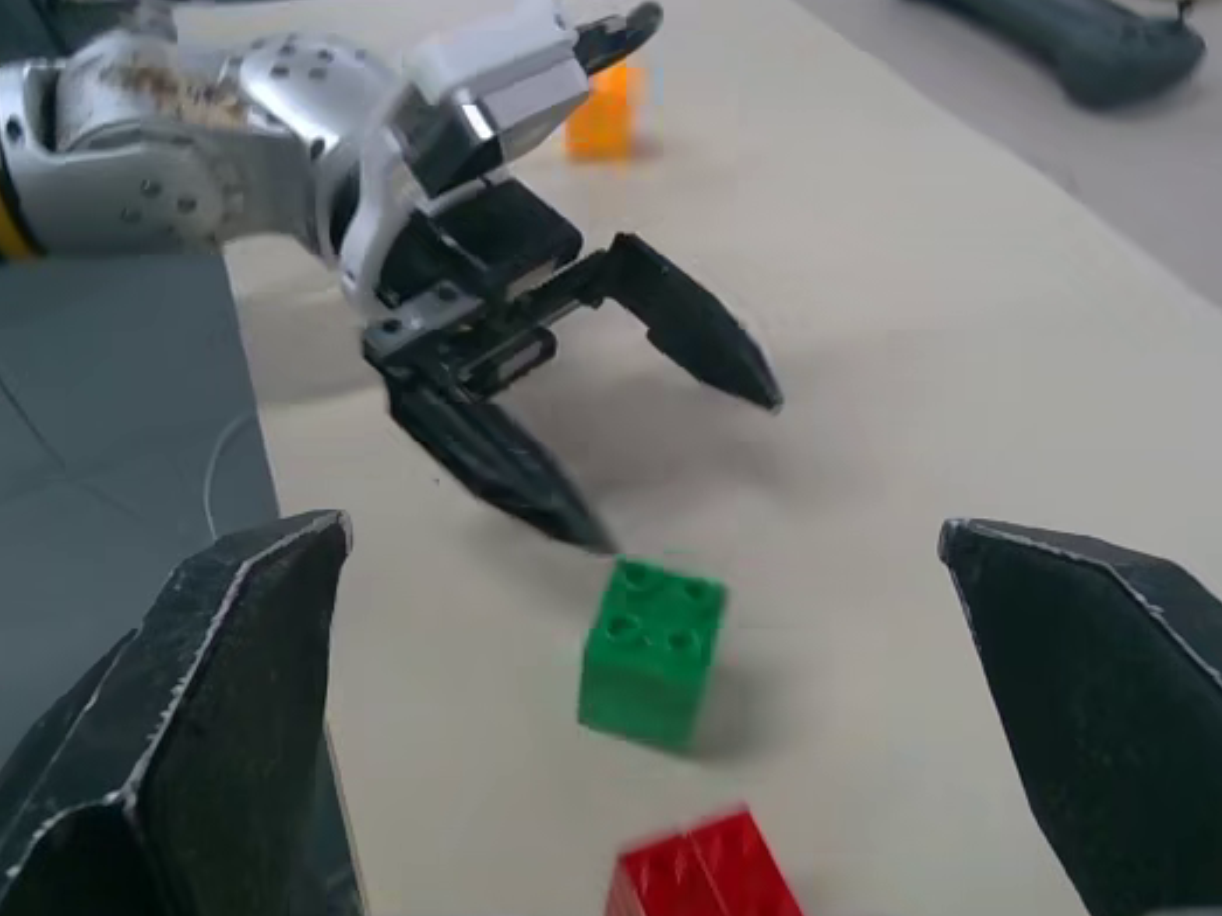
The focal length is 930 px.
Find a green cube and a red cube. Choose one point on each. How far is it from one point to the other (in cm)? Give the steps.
Green cube: at (648, 653), depth ≈ 22.6 cm
Red cube: at (699, 898), depth ≈ 18.8 cm
Gap in the image plane ≈ 4.3 cm
Depth gap = 22.6 - 18.8 = 3.8 cm
Straight-line distance = sqrt(gap in the image plane^2 + depth gap^2) = sqrt(4.3^2 + 3.8^2) = 5.7 cm
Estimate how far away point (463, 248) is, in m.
0.272
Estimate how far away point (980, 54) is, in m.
0.570
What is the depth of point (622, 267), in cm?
29.9
